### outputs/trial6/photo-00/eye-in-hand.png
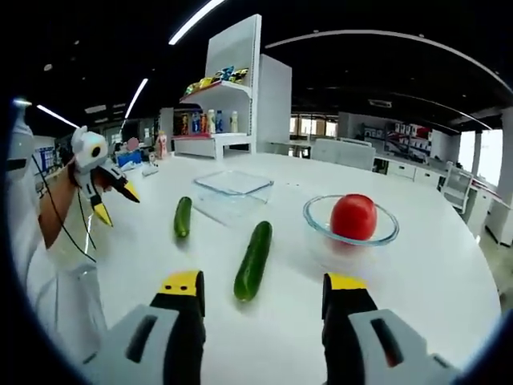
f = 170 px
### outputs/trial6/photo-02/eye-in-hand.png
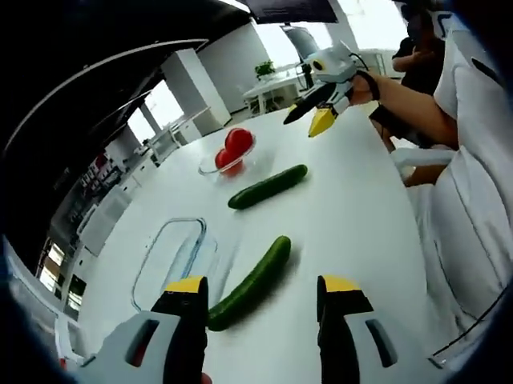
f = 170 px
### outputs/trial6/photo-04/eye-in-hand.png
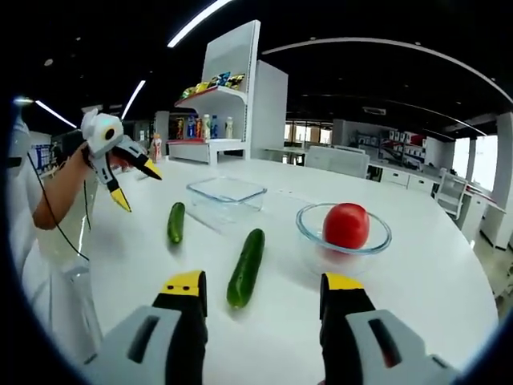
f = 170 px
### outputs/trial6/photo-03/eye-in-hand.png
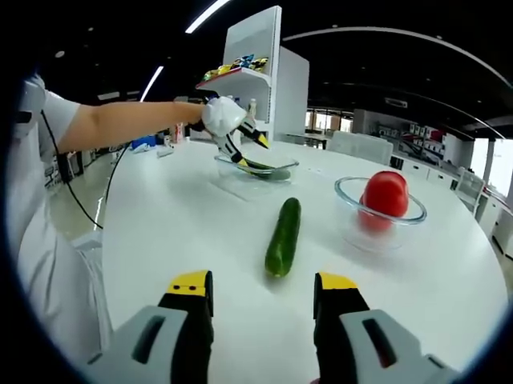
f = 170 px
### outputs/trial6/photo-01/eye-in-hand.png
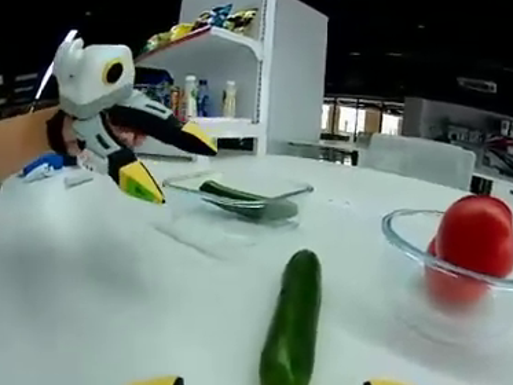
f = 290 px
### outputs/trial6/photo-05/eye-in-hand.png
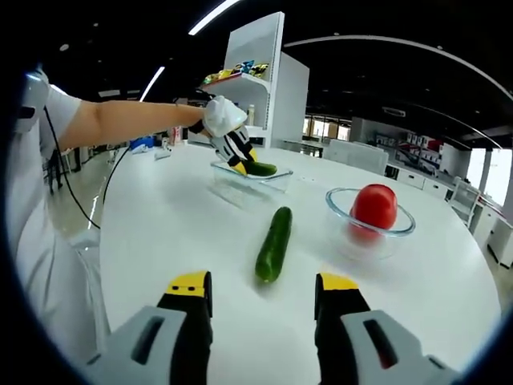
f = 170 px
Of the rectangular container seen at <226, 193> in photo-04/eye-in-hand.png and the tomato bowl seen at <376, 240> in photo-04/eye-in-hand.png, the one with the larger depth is the rectangular container.
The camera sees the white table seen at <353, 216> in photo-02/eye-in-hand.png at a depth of 0.22m.
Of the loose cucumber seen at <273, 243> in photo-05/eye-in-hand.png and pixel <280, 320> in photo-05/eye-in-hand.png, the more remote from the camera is the loose cucumber seen at <273, 243> in photo-05/eye-in-hand.png.
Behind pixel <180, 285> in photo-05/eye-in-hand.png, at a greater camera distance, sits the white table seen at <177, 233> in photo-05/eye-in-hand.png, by 0.16m.
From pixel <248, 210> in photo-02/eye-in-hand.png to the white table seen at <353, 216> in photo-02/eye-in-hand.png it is 0.19m.
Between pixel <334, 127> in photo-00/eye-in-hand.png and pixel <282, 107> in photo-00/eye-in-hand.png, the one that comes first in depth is pixel <282, 107> in photo-00/eye-in-hand.png.
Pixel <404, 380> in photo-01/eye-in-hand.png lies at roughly 0.13m from the camera.
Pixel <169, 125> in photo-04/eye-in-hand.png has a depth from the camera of 5.63m.
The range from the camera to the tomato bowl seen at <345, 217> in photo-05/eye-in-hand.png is 0.21m.
